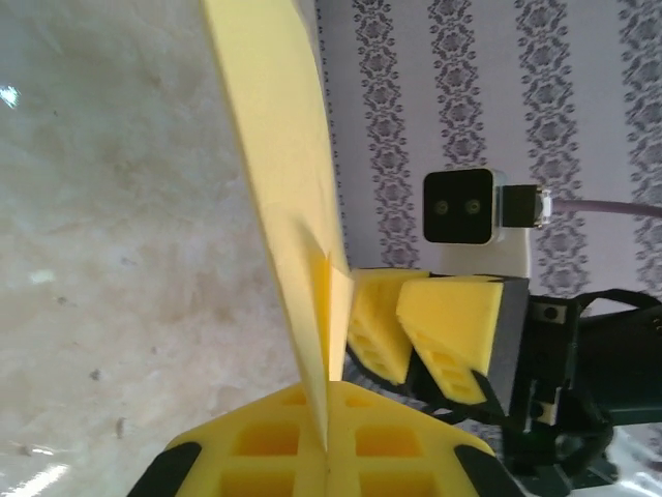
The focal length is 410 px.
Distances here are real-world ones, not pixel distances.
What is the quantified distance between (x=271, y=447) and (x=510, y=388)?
0.14m

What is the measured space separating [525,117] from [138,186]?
60.9cm

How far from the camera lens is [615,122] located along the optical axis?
0.61 m

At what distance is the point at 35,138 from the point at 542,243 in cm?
68.4

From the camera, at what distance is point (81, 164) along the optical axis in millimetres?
266

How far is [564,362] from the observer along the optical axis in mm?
183

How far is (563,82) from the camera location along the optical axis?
629 mm

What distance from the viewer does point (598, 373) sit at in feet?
0.74

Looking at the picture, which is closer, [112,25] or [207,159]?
[112,25]

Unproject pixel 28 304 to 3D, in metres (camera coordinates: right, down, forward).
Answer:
(-0.168, 0.030, 0.229)

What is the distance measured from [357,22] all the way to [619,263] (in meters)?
0.61

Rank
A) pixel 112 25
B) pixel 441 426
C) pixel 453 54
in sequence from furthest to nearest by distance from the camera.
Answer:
pixel 453 54
pixel 112 25
pixel 441 426

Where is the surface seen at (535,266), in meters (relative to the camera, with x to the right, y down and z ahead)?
(0.352, 0.025, 0.676)

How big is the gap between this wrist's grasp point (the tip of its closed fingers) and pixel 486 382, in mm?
88

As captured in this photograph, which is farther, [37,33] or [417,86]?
[417,86]

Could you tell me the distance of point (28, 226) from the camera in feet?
0.76

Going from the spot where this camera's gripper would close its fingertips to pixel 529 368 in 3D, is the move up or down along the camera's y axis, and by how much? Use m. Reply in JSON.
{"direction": "down", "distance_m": 0.020}

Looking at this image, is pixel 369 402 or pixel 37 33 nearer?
pixel 369 402

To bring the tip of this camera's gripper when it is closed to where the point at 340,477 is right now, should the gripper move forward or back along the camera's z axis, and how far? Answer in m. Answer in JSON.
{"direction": "back", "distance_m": 0.037}

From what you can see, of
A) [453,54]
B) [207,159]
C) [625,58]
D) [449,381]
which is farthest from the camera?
[453,54]

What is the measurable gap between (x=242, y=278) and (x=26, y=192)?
0.22 m

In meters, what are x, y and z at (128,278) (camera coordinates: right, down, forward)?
(-0.141, 0.019, 0.293)

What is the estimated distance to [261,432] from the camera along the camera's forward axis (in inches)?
2.84

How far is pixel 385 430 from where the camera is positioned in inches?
2.83

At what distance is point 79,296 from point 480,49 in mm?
691

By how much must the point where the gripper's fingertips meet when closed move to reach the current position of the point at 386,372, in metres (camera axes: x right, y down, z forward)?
(0.029, 0.024, 0.105)

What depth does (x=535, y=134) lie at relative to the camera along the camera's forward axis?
2.145 feet
